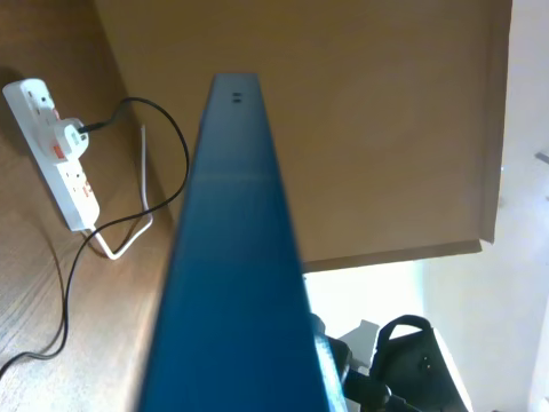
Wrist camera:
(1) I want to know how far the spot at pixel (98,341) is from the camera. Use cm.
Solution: Maybe 51.1 centimetres.
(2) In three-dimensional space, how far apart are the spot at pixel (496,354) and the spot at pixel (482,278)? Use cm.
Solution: About 88.8 centimetres, straight-line.
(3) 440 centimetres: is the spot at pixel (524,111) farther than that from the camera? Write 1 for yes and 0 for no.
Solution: 0
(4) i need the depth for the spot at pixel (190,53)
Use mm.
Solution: 775 millimetres from the camera.
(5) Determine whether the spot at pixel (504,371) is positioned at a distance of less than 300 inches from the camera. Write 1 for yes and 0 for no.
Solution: 1
